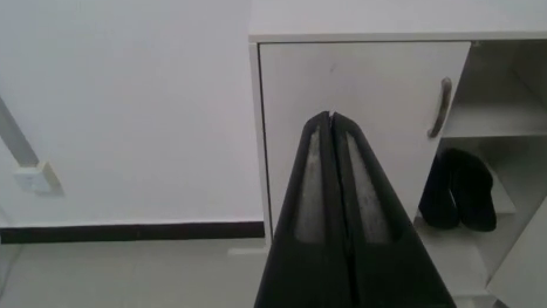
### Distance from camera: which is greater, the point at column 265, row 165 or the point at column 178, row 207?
the point at column 178, row 207

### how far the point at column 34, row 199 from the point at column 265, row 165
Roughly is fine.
about 87 centimetres

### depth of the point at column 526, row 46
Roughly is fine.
about 79 centimetres

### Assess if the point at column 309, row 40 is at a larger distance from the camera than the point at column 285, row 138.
no

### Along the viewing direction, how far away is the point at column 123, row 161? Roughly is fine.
about 105 centimetres

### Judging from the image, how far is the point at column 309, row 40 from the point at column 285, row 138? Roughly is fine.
about 16 centimetres

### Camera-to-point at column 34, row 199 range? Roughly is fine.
about 115 centimetres

